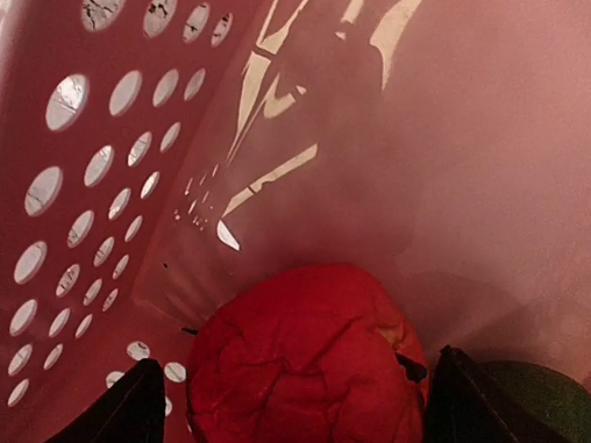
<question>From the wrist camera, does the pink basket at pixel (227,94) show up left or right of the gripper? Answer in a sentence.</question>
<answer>For alignment with the pink basket at pixel (227,94), the direction of travel is left.</answer>
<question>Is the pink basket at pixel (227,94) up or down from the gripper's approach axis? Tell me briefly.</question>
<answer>Move the gripper up.</answer>
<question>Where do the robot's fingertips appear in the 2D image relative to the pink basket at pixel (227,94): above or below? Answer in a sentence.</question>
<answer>The robot's fingertips appear below the pink basket at pixel (227,94) in the 2D image.</answer>
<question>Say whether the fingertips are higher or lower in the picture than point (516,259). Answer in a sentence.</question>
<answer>The fingertips are lower in the picture.</answer>
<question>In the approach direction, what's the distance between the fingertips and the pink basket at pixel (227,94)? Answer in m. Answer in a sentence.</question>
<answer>The axial distance from the jaws to the pink basket at pixel (227,94) is 0.049 m.</answer>
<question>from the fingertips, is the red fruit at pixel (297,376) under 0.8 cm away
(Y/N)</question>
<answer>N.</answer>
